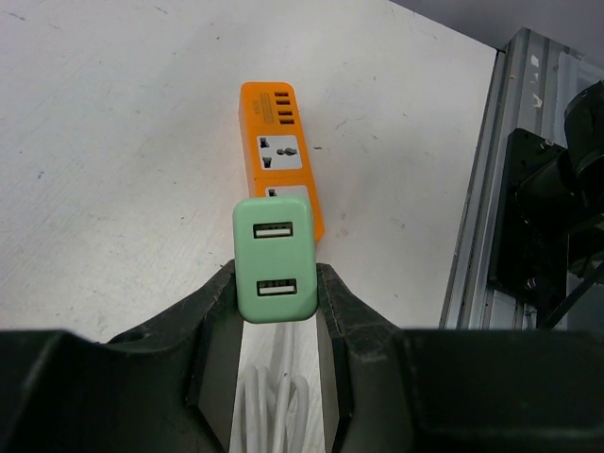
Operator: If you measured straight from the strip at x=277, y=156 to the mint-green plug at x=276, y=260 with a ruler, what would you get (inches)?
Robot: 7.8in
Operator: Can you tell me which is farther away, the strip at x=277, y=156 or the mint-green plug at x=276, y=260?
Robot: the strip
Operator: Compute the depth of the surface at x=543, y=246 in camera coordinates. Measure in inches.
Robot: 13.5in
